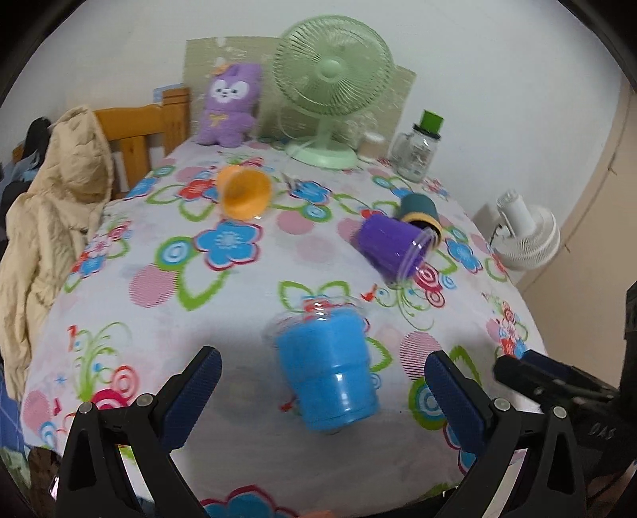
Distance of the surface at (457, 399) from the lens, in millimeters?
That's 74 mm.
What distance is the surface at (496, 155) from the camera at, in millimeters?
It's 599 mm away.
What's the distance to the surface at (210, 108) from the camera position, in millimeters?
Roughly 412 mm.
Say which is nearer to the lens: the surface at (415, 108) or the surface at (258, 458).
It looks like the surface at (258, 458) is nearer.
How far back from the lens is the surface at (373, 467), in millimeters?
It's 146 mm away.
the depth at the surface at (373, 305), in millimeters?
I'd say 257 mm.
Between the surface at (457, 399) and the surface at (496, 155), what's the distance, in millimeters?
Best guess: 890 mm.
